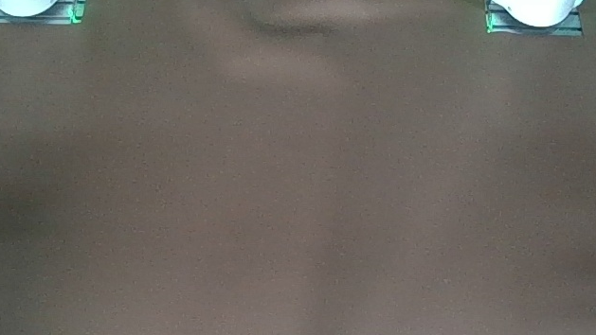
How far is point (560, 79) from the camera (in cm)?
121.0
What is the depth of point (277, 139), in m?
1.171
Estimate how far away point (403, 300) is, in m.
1.075
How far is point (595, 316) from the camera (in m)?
1.059
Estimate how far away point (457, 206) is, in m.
1.122
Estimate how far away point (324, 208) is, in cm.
112.3
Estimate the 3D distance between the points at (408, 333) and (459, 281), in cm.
13.0
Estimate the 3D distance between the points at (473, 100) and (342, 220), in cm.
36.1
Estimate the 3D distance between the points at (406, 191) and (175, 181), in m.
0.425
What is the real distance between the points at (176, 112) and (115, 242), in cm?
28.1
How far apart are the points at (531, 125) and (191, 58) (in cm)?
66.8
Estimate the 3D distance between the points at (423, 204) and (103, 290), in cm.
59.0
